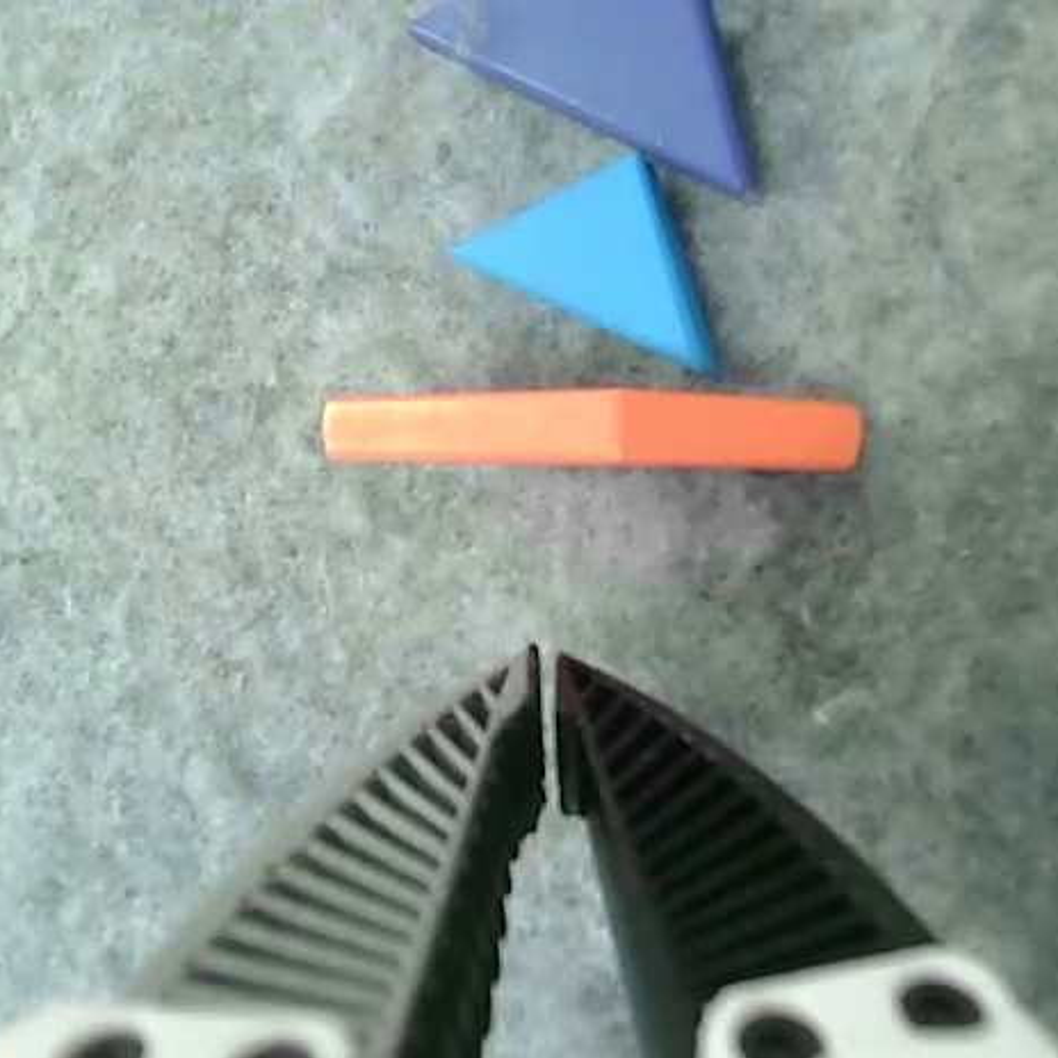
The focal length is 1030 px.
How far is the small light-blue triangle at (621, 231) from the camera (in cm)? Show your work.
Real size ~ 2.6 cm
Endpoints: (582, 318), (651, 167)
Size in pixels = sqrt((651 - 582)**2 + (318 - 167)**2) = 166 px
Depth = focal length * real size / size in pixels = 1030 * 2.6 / 166 = 16.1 cm
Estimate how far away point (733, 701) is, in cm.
16.3
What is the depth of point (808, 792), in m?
0.159
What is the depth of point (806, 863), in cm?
9.6
